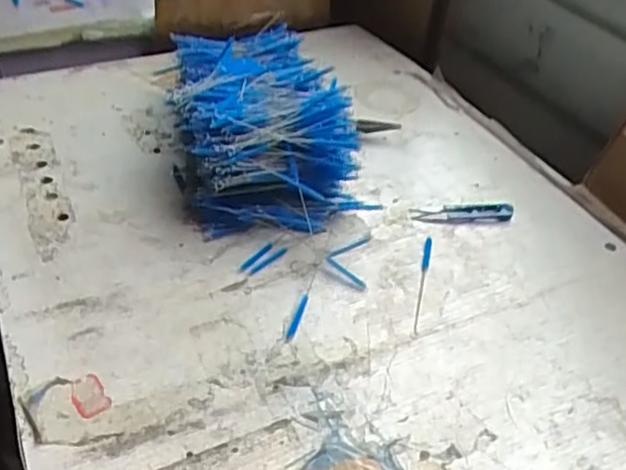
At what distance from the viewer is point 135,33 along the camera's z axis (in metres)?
0.933

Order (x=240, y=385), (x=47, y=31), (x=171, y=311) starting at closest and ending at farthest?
(x=240, y=385) < (x=171, y=311) < (x=47, y=31)

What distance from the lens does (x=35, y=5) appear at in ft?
3.091

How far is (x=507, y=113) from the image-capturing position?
1007 mm

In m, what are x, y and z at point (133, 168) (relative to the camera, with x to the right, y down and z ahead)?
(-0.194, -0.071, 0.689)

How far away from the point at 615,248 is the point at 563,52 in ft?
1.236

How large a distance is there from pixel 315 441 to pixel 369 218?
25.6 centimetres

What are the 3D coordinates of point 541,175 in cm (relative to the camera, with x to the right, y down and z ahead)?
(25.7, -6.7, 74.1)

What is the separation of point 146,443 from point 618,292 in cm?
43.8

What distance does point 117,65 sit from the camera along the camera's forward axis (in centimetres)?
91.8

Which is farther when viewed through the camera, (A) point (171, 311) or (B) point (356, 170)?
(B) point (356, 170)

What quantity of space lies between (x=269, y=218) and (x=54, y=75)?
1.423 ft

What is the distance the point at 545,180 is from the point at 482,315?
0.233 meters

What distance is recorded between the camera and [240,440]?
18.04 inches

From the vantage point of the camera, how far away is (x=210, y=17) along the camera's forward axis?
2.886ft

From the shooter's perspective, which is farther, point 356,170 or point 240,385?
point 356,170

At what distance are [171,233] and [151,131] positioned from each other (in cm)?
18.0

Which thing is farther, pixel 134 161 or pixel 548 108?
pixel 548 108

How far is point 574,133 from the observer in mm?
1050

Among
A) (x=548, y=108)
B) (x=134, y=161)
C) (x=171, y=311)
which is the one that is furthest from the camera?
(x=548, y=108)

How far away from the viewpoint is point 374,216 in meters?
0.653

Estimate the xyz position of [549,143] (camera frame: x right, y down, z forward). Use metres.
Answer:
(0.384, -0.148, 1.069)

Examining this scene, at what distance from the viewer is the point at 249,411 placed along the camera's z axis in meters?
0.477
